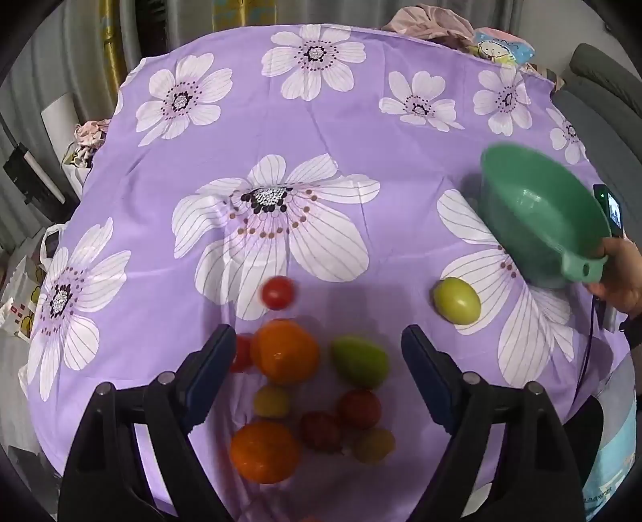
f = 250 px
### which one closer to camera, the red tomato at (277, 292) or the small red fruit at (242, 353)?
A. the red tomato
B. the small red fruit
B

### which one closer to camera, pixel (229, 165) or the green pear-shaped fruit at (360, 361)?
A. pixel (229, 165)
B. the green pear-shaped fruit at (360, 361)
B

### which one closer to camera, the small yellow-green fruit at (271, 401) or the purple flowered cloth at (361, 132)?
A. the small yellow-green fruit
B. the purple flowered cloth
A

### which one closer to camera, pixel (401, 406) or pixel (353, 332)?
A. pixel (353, 332)
B. pixel (401, 406)
B

### which one closer to camera, the large orange at (285, 351) or the lone green fruit at (457, 300)?
A. the lone green fruit
B. the large orange
B

### which one closer to camera, pixel (405, 181) or pixel (238, 452)?
A. pixel (238, 452)
B. pixel (405, 181)
A

### Has pixel (393, 165) got more than 400 millimeters of space between it and the camera?
A. No
B. Yes
A

